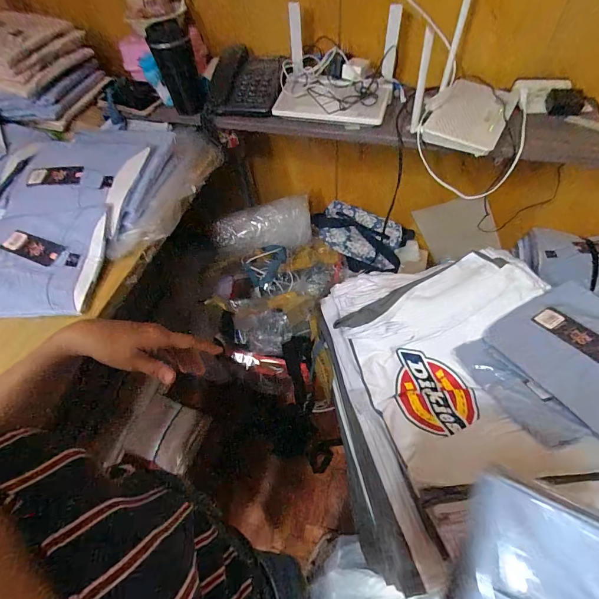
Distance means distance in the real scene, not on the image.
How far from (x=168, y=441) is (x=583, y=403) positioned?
1253 mm

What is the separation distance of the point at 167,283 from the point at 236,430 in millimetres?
813

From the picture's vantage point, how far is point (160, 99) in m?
0.796

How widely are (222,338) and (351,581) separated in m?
0.678

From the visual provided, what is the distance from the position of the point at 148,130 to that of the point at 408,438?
816mm

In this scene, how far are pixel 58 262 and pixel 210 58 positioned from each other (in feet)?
2.109

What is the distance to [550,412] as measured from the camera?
524mm

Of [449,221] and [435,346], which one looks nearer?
[435,346]

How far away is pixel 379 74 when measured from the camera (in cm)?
72.5

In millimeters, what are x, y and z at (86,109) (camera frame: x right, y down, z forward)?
(-527, -469, 850)

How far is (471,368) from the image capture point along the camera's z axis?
632 millimetres

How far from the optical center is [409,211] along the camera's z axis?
3.541 ft

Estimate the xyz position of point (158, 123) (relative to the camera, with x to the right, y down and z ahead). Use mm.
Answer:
(-344, -429, 838)

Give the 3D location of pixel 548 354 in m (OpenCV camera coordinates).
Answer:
(0.419, 0.093, 0.579)

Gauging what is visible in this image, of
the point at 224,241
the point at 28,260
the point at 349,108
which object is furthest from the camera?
the point at 224,241

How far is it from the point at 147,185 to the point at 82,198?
0.119 m

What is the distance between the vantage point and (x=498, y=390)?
0.570 meters

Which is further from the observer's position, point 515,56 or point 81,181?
point 515,56

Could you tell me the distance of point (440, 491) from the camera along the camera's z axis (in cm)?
47.1

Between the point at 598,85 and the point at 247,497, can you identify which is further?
the point at 247,497

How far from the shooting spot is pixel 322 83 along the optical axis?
75.0cm

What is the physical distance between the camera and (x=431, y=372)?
2.173 ft

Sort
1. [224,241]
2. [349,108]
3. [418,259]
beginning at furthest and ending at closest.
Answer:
[418,259]
[224,241]
[349,108]
